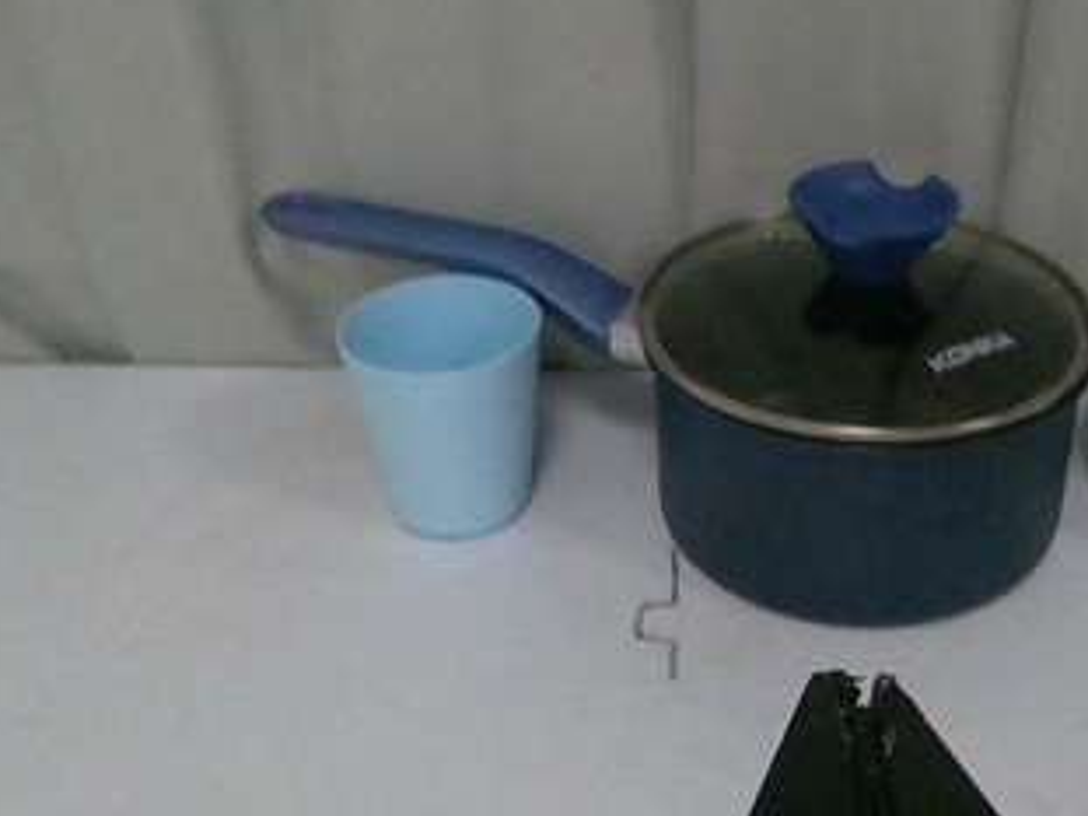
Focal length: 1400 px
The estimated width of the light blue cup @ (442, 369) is 2.5 inches.
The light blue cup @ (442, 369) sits 22.0 inches from the camera.
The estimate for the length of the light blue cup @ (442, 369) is 3.9 inches.
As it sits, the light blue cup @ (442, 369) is 3.3 inches tall.
